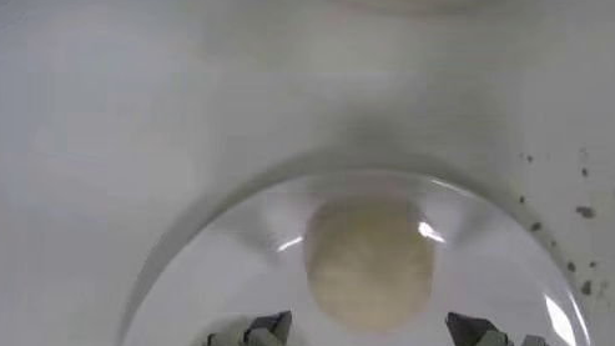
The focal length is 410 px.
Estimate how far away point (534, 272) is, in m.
0.27
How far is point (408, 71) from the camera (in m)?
0.29
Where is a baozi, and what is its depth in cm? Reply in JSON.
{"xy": [368, 262], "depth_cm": 27.2}
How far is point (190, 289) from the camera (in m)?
0.25
